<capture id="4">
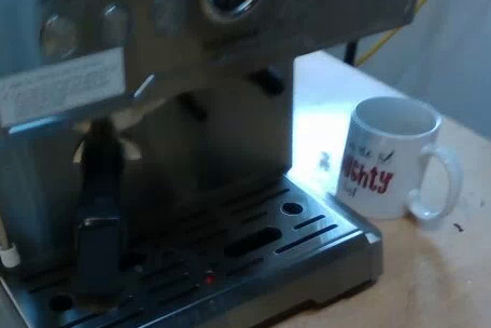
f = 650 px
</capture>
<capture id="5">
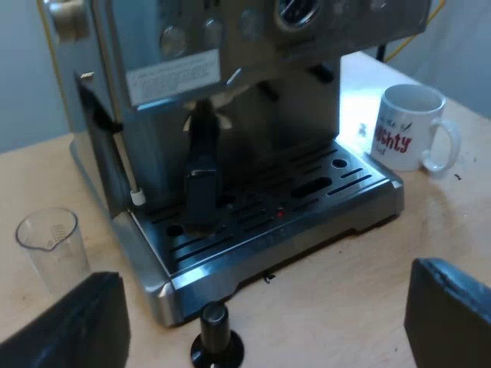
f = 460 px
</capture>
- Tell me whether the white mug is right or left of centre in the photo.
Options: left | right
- right
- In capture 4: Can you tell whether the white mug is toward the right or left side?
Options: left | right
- right
